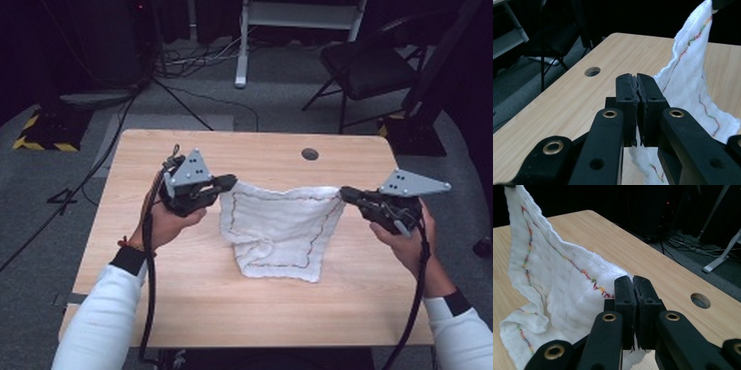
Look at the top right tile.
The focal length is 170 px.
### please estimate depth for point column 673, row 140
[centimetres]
6.4 centimetres

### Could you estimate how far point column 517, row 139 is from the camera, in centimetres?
37.3 centimetres

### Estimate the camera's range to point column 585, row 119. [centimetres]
37.9 centimetres

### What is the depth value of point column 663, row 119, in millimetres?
74 millimetres

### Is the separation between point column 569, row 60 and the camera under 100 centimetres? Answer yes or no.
no

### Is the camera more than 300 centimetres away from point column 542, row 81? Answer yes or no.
no

